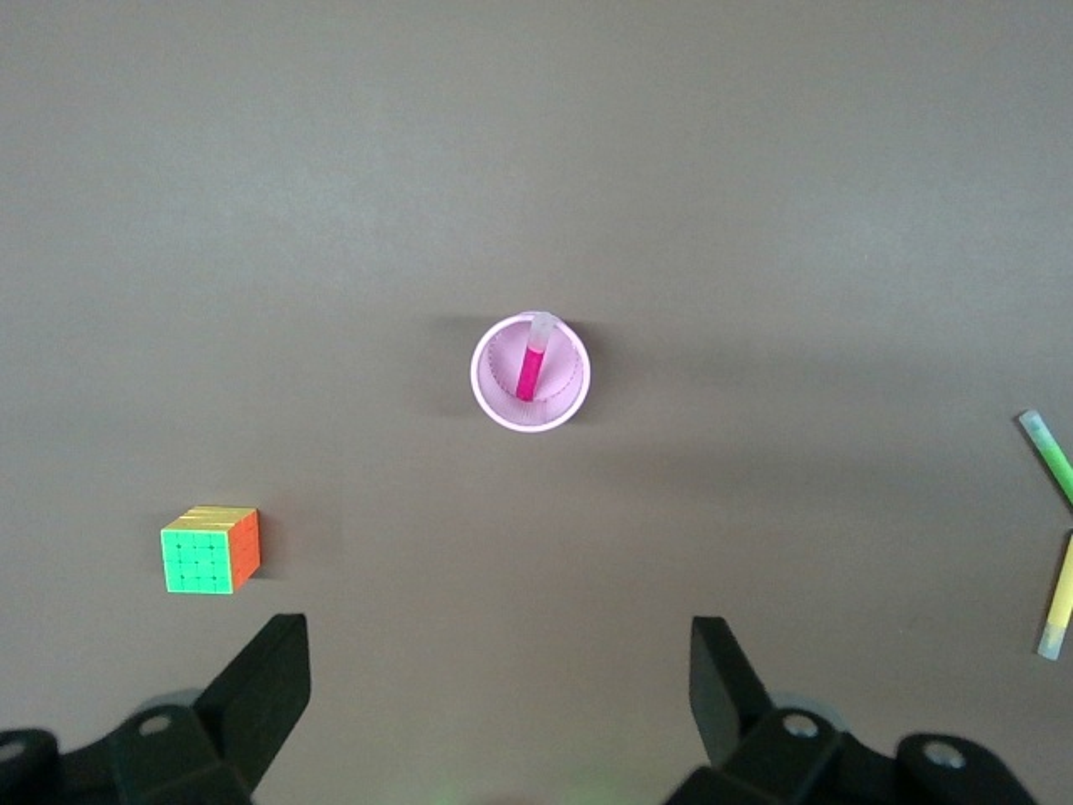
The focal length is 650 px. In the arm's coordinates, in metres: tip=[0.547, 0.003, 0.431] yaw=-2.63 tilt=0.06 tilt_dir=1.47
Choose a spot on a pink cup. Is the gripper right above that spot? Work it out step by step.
Pink cup: pixel (560, 406)
Spot straight below the gripper: (543, 431)
Gap right in the picture ≈ 0.014 m
Gap up in the picture ≈ 0.014 m
Picture right, in the arm's axes = (cos(yaw), sin(yaw)) = (cos(-2.63), sin(-2.63)) = (-0.872, -0.490)
Picture up, in the arm's axes = (-sin(yaw), cos(yaw)) = (0.490, -0.872)
Move = gap right × picture right + gap up × picture up = 0.014 × (-0.872, -0.490) + 0.014 × (0.490, -0.872) = (-0.005, -0.019) m
New position = tip + move = (0.547, 0.003) + (-0.005, -0.019) = (0.542, -0.016) m
Distance to move = √((-0.005)² + (-0.019)²) = 0.01965 m
Lined up (within 0.02 m)? 0.01965 < 0.02, so yes
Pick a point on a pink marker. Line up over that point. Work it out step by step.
Pink marker: pixel (542, 326)
Spot straight below the gripper: (543, 431)
Gap right in the picture ≈ 0.002 m
Gap up in the picture ≈ 0.081 m
Picture right, in the arm's axes = (cos(yaw), sin(yaw)) = (cos(-2.63), sin(-2.63)) = (-0.872, -0.490)
Picture up, in the arm's axes = (-sin(yaw), cos(yaw)) = (0.490, -0.872)
Move = gap right × picture right + gap up × picture up = 0.002 × (-0.872, -0.490) + 0.081 × (0.490, -0.872) = (0.038, -0.072) m
New position = tip + move = (0.547, 0.003) + (0.038, -0.072) = (0.585, -0.069) m
Distance to move = √(0.038² + (-0.072)²) = 0.081 m
Lined up before moving (within 0.02 m)? 0.081 ≥ 0.02, so no
